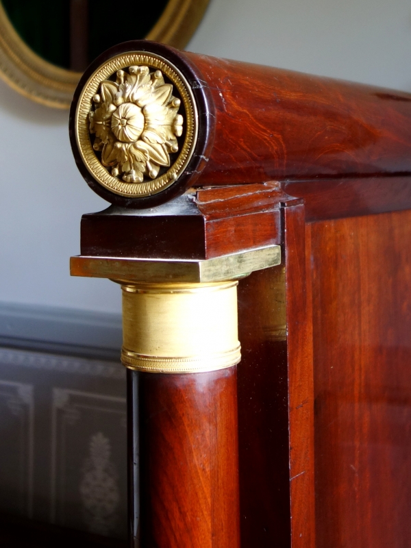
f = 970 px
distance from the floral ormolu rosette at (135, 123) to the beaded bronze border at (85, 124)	50 mm
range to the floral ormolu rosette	643 mm
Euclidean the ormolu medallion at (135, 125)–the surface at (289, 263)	173 mm
